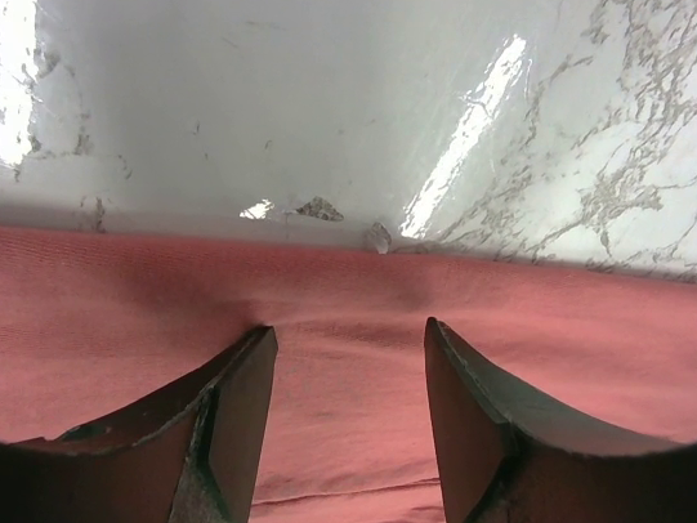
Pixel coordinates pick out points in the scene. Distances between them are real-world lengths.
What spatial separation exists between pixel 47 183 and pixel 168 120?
0.094 feet

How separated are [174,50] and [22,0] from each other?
0.024 meters

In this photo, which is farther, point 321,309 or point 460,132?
point 321,309

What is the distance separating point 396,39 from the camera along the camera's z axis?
104mm

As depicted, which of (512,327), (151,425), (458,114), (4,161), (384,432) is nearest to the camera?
(151,425)

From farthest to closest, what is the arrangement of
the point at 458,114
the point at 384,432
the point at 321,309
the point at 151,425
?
the point at 384,432 > the point at 321,309 > the point at 458,114 > the point at 151,425

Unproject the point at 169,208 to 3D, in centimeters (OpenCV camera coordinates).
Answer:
(-4.1, -1.2, 11.5)

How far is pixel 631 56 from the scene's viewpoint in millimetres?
122

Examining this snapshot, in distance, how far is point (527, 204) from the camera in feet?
0.476

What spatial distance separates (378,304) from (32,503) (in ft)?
0.369

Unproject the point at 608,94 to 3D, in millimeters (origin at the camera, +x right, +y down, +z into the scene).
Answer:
(66, -42, 127)

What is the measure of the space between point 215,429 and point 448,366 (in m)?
0.053

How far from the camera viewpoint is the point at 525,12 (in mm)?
107

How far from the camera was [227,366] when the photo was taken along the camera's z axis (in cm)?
10.8

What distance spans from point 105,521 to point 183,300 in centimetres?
8.0

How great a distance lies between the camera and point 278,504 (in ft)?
0.720

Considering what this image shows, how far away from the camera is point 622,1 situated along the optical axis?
11.2 cm

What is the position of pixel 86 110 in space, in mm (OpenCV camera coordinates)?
(-50, -29, 96)

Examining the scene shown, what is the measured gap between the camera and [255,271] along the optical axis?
0.430 feet

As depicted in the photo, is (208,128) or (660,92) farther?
(660,92)

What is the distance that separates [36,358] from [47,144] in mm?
61

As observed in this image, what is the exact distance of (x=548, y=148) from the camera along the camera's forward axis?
0.134 meters

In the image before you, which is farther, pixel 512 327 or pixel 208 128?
pixel 512 327
